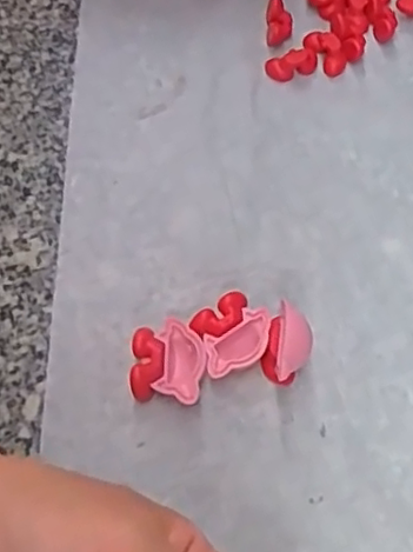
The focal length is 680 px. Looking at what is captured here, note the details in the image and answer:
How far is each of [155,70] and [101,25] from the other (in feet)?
0.155

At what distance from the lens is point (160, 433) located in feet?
1.066

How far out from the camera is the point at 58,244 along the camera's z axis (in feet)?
1.156

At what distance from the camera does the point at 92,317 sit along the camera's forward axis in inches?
13.45

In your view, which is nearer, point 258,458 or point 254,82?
point 258,458

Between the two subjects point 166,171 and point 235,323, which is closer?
point 235,323

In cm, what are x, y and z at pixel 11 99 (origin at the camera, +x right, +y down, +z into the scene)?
(-10.9, -9.9, 37.9)

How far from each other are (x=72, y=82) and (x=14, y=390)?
16.8cm

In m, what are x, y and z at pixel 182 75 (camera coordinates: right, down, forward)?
(-0.014, -0.115, 0.384)

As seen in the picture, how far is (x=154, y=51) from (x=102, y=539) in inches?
10.87

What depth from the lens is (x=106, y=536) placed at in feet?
0.665

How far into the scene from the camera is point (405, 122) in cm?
37.9

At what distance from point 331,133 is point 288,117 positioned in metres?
0.026

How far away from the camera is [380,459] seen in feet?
1.059

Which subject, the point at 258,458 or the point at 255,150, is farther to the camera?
the point at 255,150

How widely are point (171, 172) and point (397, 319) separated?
14.0 centimetres

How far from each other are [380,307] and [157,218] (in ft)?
0.401

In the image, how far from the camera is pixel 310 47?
393 millimetres

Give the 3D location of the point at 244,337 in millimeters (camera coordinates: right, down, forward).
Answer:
(18, 28, 329)

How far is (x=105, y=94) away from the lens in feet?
1.245

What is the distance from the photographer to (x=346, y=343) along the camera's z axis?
34.0 cm
